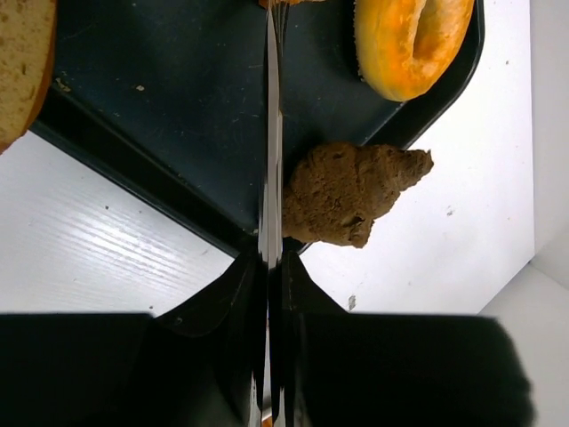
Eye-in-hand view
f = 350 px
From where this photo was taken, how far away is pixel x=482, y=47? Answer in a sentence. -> The camera is 10.0 inches from pixel x=482, y=47.
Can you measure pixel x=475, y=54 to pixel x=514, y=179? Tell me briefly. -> ~11.9 inches
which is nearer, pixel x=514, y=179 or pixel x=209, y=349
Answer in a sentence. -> The closer one is pixel x=209, y=349.
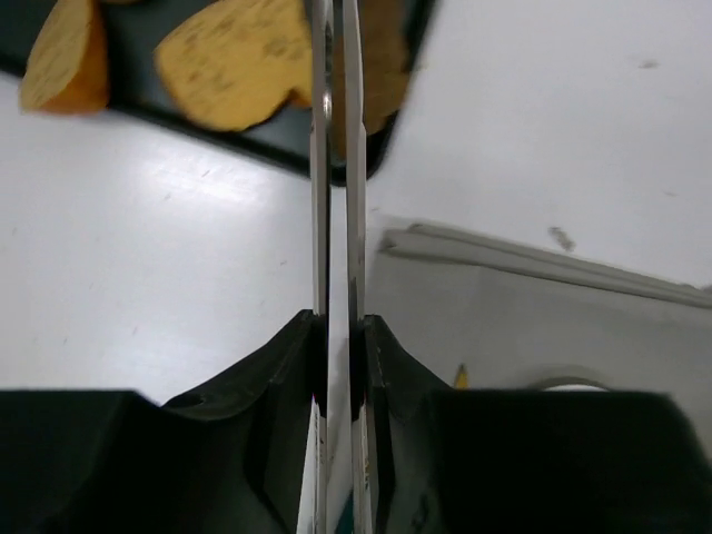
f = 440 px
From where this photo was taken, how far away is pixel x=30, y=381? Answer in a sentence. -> The camera is 14.3 inches from pixel x=30, y=381.
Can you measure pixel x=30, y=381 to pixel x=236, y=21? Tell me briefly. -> ~13.2 inches
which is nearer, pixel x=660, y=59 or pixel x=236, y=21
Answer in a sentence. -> The closer one is pixel x=236, y=21.
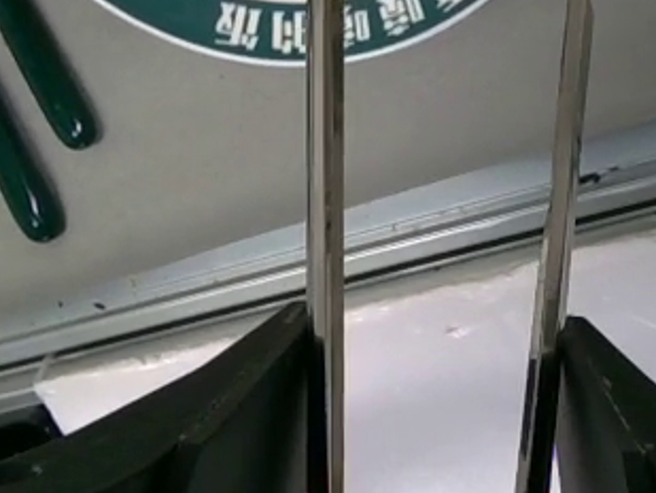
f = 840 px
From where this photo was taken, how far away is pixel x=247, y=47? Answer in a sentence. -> The camera is 11.0 inches from pixel x=247, y=47.
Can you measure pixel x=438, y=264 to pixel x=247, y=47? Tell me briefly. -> ~4.7 inches
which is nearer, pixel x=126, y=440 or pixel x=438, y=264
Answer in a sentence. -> The closer one is pixel x=126, y=440.
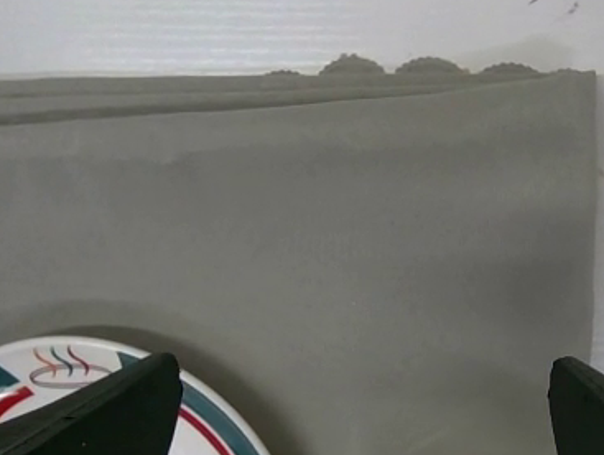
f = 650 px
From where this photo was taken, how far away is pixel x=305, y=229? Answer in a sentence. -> The camera is 11.1 inches from pixel x=305, y=229.
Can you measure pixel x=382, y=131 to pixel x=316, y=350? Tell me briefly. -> ~4.0 inches
